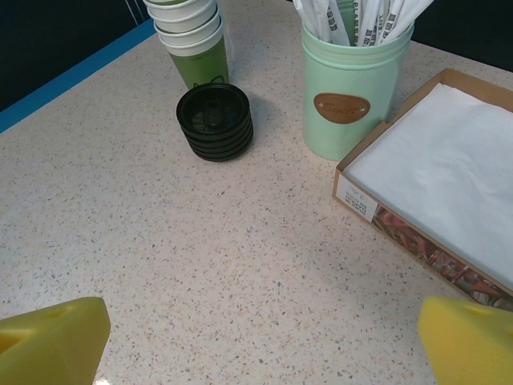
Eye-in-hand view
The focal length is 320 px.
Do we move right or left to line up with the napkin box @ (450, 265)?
Right
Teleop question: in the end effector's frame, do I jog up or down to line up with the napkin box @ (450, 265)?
Down
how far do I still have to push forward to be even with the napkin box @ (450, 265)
About 15.7 cm
